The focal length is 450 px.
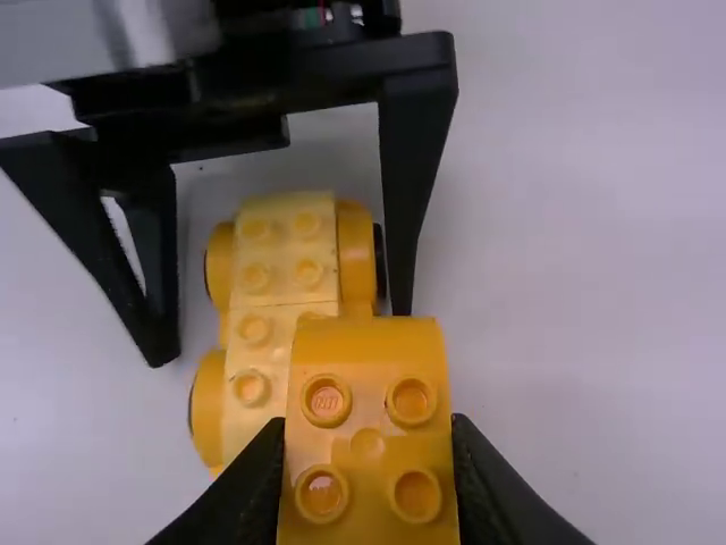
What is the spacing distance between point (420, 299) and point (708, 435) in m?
0.103

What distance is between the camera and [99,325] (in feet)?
0.556

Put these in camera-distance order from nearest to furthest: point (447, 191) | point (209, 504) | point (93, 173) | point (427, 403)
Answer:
point (209, 504)
point (427, 403)
point (93, 173)
point (447, 191)

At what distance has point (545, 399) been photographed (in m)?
0.149

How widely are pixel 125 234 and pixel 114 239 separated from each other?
0.178 ft

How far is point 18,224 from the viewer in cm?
19.1

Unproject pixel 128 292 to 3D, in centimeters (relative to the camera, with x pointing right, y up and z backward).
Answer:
(-7.3, -0.4, -13.6)

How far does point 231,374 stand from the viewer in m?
0.119

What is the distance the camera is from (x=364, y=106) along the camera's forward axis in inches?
8.14

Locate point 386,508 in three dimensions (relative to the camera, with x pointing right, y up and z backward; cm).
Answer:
(0.4, -4.0, -7.7)

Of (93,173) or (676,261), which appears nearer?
(93,173)

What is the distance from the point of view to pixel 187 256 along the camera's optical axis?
0.180 m

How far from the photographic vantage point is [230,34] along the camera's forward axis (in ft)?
0.357

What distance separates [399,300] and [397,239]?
21 mm

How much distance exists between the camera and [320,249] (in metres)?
0.134

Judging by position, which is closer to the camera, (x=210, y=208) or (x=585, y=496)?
(x=585, y=496)

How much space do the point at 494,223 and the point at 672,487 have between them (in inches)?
4.16

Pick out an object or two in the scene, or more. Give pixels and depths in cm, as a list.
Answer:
- rounded yellow four-stud block (368, 446): 8.1 cm
